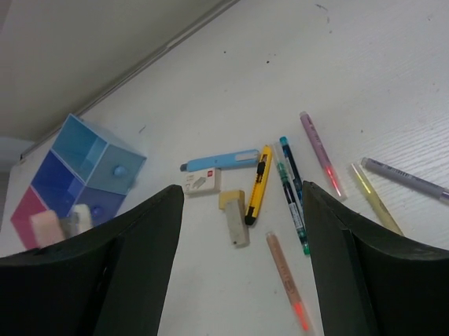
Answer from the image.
Locate a beige eraser and estimate the distance from the camera (cm). -> (234,217), 37.8 cm
